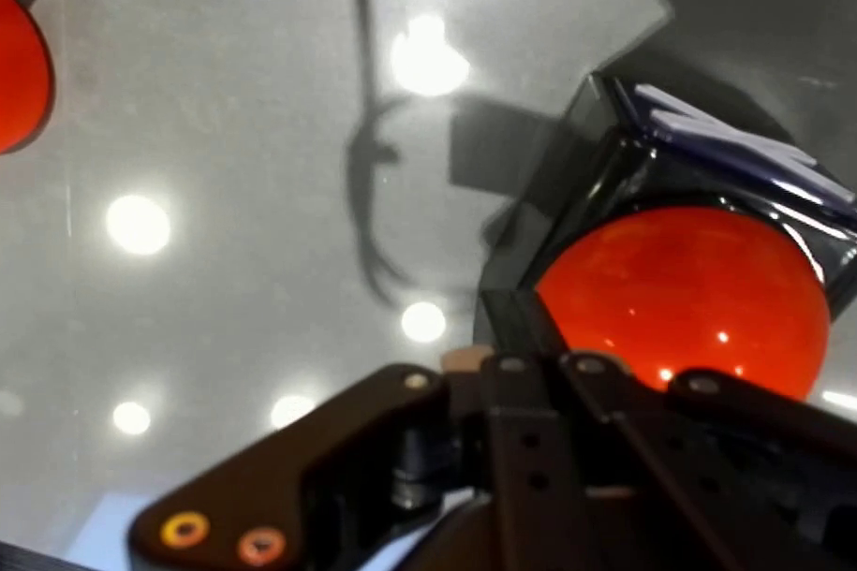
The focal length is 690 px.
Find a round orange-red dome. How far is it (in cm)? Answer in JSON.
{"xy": [684, 289], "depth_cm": 18.4}
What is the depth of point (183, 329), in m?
0.369
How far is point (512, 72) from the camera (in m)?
0.275
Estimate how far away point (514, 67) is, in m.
0.274
